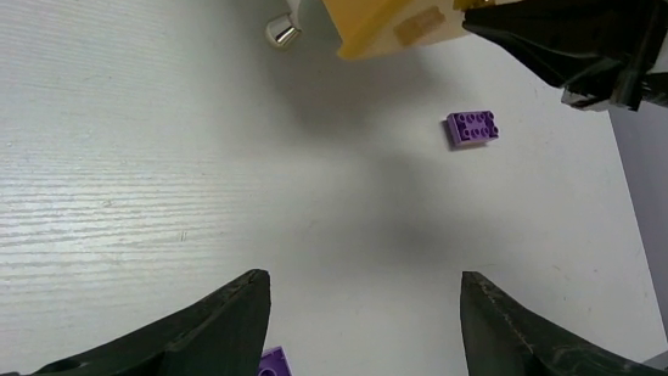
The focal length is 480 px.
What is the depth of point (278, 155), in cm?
37.2
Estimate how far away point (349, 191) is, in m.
0.41
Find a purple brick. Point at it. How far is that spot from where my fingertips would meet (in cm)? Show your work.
Where the fingertips would meet: at (363, 281), depth ≈ 14.9 cm
Purple brick: at (471, 128), depth ≈ 49.5 cm
Ahead = object depth − fingertip depth = 49.5 − 14.9 = 34.6 cm
Right of the fingertips ≈ 10.0 cm
Down from the fingertips ≈ -11.9 cm
Total distance = √(ahead² + right² + down²) = √(34.6² + 10.0² + (-11.9)²) = 37.9 cm
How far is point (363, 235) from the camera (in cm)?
40.4
